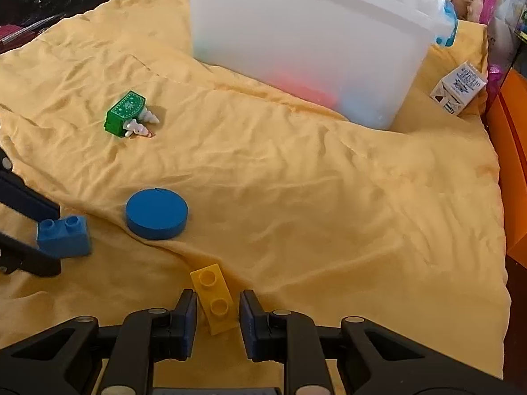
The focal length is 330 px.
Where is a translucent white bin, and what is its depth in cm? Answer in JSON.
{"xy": [341, 34], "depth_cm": 23.8}
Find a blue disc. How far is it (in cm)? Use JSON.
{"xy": [156, 213], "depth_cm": 20.3}
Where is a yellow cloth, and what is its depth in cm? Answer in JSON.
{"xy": [322, 213], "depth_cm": 22.2}
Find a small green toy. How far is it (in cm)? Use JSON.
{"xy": [124, 118], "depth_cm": 24.8}
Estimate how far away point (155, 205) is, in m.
0.207
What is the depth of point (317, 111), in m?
0.294
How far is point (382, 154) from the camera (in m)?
0.263
